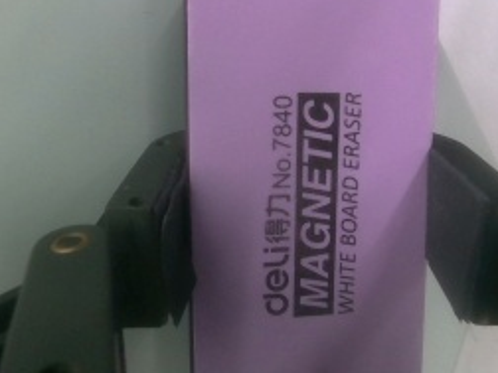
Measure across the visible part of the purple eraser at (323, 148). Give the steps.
Real size: about 4.7 cm
Opposite edges: (190, 148), (427, 148)
Apparent size = 427 - 190 = 237 px
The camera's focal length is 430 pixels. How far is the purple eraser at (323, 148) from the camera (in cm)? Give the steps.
Depth = focal length * real size / apparent size = 430 * 4.7 / 237 = 8.5 cm
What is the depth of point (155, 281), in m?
0.07
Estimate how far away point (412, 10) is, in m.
0.08
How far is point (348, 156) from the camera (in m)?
0.08
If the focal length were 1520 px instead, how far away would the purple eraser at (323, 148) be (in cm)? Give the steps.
Depth = focal length * real size / apparent size = 1520 * 4.7 / 237 = 30.1 cm
